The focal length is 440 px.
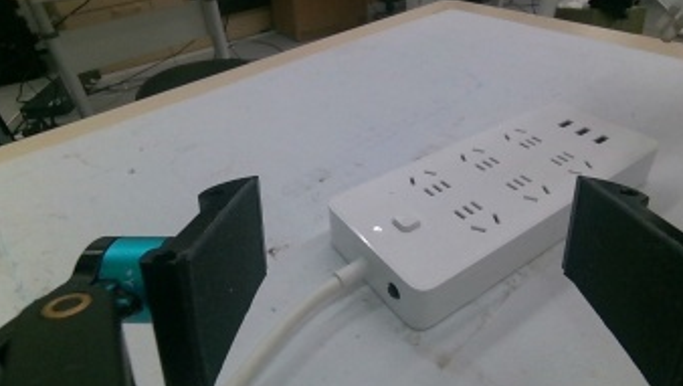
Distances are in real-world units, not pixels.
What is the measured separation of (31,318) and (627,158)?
30.4 cm

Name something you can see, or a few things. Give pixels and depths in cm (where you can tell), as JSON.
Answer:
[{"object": "cable", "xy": [273, 338]}, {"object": "strip", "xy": [494, 209], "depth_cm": 23.6}]

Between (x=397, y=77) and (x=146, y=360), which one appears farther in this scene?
(x=397, y=77)

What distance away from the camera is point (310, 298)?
216 mm

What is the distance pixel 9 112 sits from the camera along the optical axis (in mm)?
2003

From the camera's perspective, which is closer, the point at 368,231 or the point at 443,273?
the point at 443,273

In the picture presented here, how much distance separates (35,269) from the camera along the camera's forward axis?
0.884ft

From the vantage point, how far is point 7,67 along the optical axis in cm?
219.0

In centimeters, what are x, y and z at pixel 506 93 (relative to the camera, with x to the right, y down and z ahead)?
(16.0, -9.6, 41.4)

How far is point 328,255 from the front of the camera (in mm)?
258

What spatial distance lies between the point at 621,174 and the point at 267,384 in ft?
0.772

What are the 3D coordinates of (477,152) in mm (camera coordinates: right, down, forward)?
(89, -26, 281)

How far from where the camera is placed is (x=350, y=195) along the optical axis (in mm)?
254

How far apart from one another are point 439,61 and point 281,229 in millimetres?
308

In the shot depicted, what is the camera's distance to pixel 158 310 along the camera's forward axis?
73 mm

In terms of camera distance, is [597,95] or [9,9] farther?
[9,9]

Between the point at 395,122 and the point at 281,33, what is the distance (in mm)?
2454

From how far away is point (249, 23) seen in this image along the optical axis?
2596 millimetres
